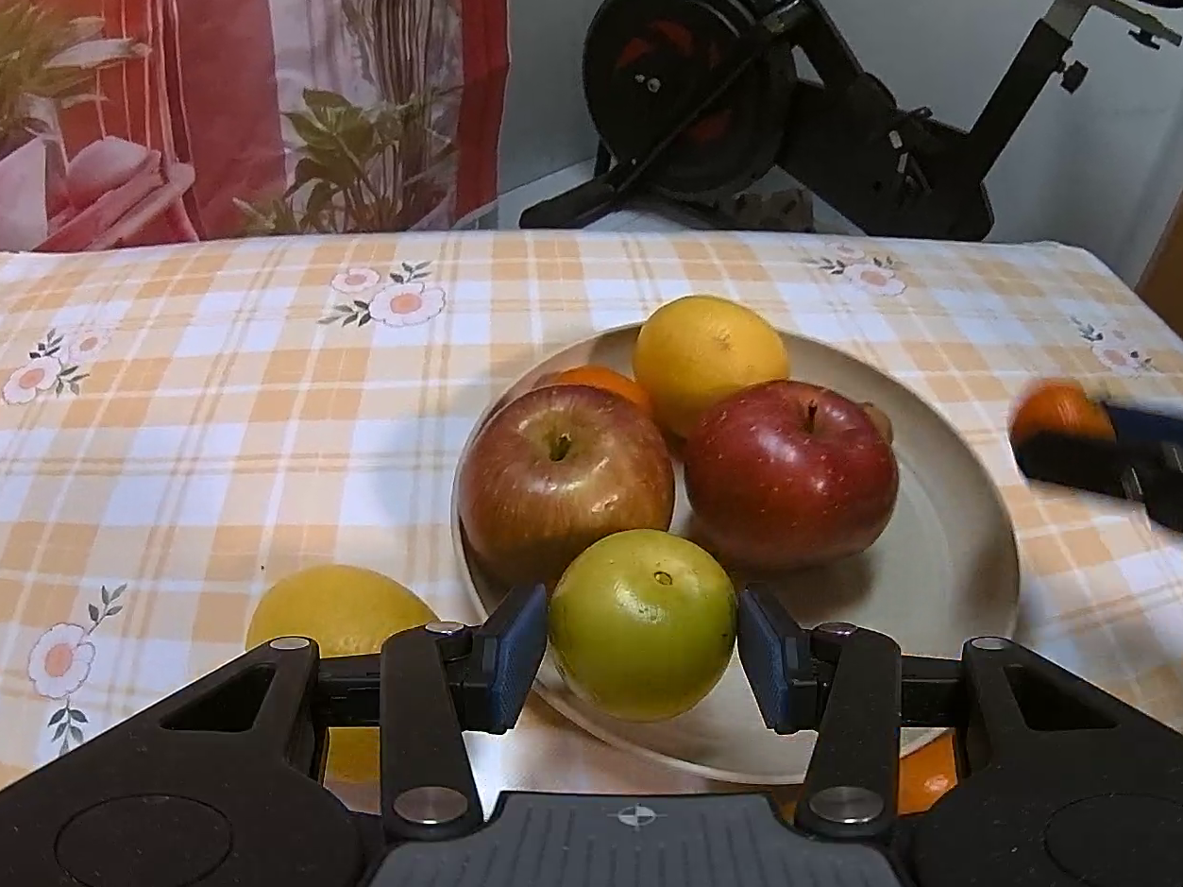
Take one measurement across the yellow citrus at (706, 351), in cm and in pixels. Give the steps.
Real size ≈ 5.0 cm
Edge pixels: (645, 387), (763, 319)
Size in pixels = √((763 - 645)² + (387 - 319)²) = 136 px
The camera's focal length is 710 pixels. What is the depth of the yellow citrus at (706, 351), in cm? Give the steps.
Distance from the camera = focal length × real size / size in pixels = 710 × 5.0 / 136 = 26.1 cm
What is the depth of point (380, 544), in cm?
23.4
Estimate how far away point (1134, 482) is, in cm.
14.4
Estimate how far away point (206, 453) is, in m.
0.252
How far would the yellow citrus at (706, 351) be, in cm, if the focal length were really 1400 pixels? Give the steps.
Distance from the camera = focal length × real size / size in pixels = 1400 × 5.0 / 136 = 51.5 cm
